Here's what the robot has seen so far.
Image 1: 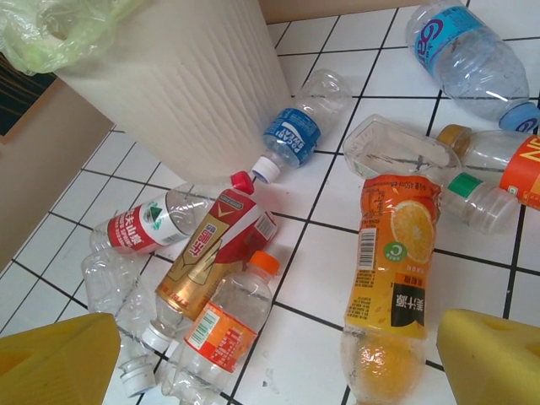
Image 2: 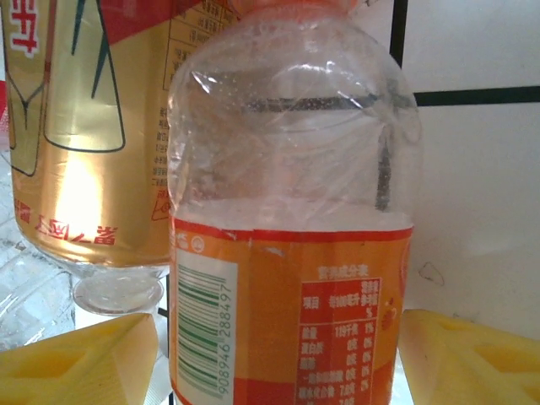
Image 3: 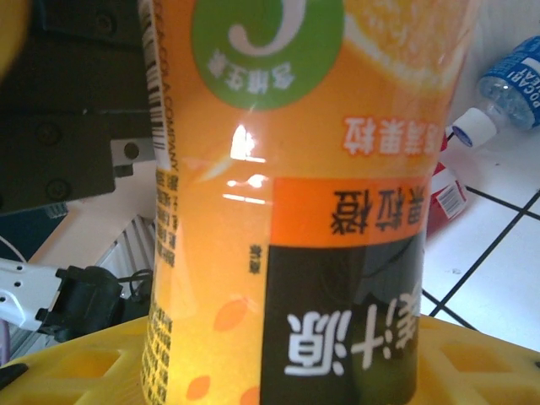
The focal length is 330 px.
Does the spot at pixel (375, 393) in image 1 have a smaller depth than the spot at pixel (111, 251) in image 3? Yes.
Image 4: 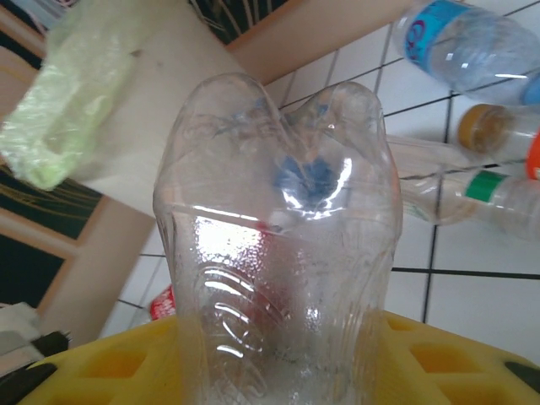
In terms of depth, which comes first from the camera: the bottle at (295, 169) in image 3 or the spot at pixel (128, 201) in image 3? The bottle at (295, 169) in image 3.
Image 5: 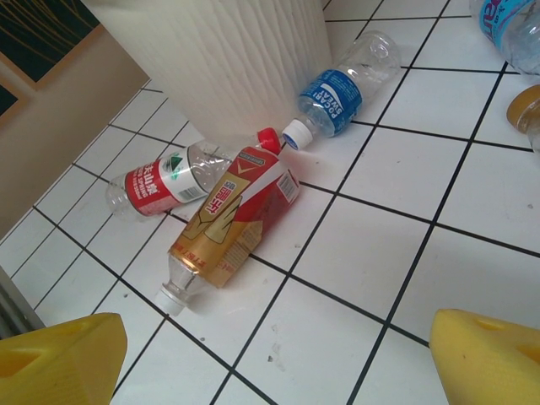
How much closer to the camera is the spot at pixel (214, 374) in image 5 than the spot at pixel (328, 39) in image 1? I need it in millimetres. 258 millimeters.
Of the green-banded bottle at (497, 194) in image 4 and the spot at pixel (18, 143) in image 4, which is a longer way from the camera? The spot at pixel (18, 143) in image 4.
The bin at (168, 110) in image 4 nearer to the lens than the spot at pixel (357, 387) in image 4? No.
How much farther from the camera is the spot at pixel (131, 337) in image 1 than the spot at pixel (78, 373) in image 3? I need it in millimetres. 332 millimeters.
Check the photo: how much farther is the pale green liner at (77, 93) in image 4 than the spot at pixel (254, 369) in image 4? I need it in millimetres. 207 millimeters.
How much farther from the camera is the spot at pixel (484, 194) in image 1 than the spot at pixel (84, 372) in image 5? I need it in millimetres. 202 millimeters.
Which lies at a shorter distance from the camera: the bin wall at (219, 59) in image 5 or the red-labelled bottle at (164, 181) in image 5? The bin wall.
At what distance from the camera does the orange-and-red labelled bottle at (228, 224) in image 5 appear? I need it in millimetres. 311 millimeters.
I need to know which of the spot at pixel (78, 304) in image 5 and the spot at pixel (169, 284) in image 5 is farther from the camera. The spot at pixel (78, 304) in image 5.
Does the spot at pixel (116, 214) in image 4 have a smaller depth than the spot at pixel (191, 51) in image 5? No.
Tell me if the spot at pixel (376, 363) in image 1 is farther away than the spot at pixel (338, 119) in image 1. No.
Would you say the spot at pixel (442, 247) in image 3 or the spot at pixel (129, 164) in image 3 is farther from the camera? The spot at pixel (442, 247) in image 3.
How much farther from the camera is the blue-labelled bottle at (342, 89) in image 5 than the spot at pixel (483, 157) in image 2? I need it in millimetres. 269 millimeters.
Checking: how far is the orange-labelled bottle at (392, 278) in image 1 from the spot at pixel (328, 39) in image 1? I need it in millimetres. 457 millimeters.
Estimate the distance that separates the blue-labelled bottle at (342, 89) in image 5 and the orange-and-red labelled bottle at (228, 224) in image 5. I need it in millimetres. 189 millimeters.
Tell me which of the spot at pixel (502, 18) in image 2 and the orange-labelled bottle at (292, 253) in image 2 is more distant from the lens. The spot at pixel (502, 18) in image 2.
